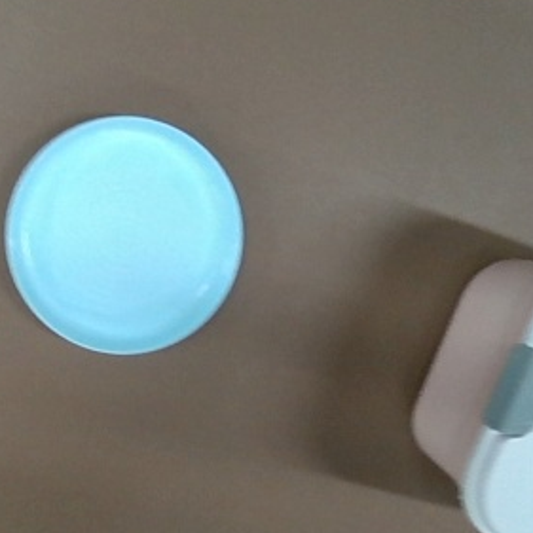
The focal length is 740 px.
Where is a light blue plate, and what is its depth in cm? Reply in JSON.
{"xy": [126, 213], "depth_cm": 58.8}
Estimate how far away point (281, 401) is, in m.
0.67
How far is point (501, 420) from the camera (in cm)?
52.9
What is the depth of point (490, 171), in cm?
63.8
